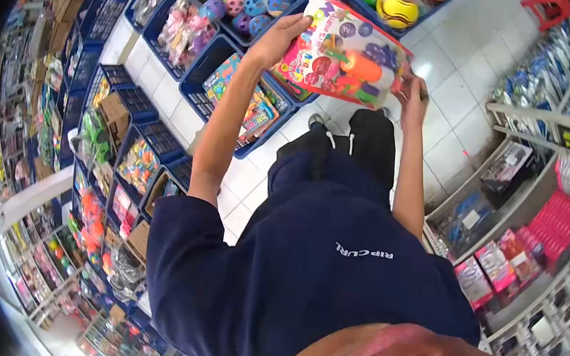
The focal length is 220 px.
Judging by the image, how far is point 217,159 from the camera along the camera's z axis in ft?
1.237

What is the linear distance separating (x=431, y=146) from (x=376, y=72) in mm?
1132

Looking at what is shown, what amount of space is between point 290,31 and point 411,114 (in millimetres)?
294

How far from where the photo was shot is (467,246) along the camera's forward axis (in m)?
0.914

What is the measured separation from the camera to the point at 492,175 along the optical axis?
0.860 m

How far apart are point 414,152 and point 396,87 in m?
0.156

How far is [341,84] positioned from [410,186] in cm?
24.3

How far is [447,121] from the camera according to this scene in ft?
3.670

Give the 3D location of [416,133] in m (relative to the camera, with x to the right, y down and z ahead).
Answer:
(0.271, -0.092, 0.398)

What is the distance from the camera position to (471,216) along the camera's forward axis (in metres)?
0.922

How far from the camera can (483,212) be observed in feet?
2.912

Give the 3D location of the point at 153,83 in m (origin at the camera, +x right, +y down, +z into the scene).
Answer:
(-1.147, -0.764, 1.521)

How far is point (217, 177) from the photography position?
0.388 metres

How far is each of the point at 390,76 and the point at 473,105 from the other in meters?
1.193

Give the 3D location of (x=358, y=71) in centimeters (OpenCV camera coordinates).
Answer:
(13.5, -20.5, 37.3)

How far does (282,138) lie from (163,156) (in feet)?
2.777

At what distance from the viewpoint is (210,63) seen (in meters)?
1.148

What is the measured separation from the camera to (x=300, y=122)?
1.433 m
